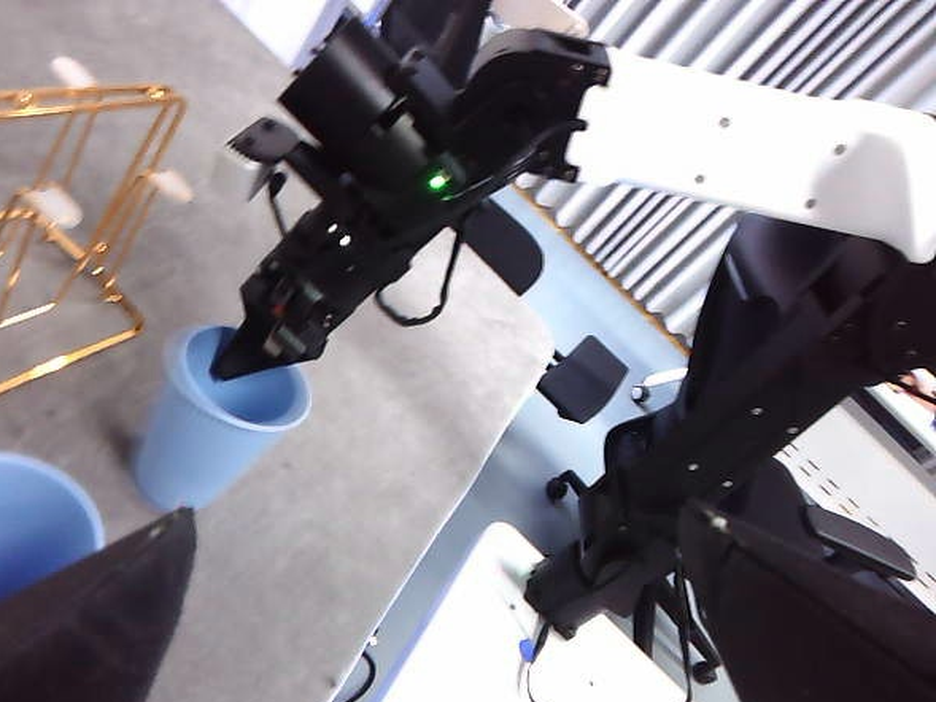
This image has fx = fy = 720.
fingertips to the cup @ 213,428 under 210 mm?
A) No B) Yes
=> A) No
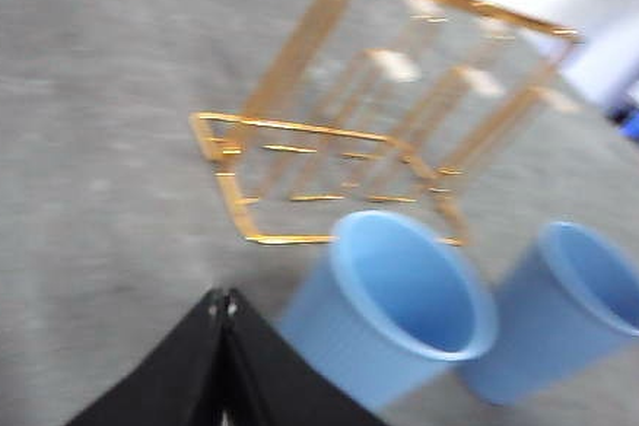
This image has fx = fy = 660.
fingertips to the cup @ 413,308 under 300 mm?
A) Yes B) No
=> A) Yes
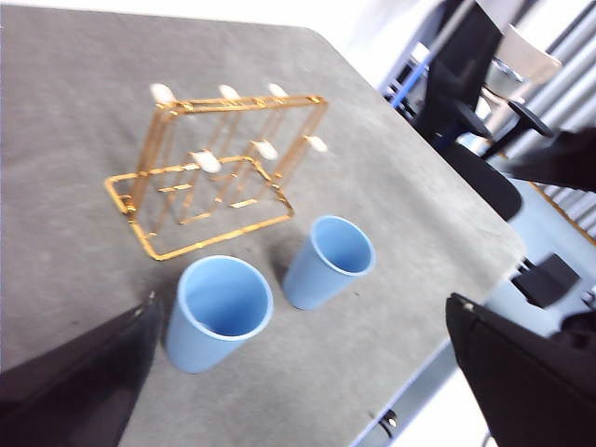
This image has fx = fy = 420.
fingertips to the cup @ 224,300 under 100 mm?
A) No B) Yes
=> A) No
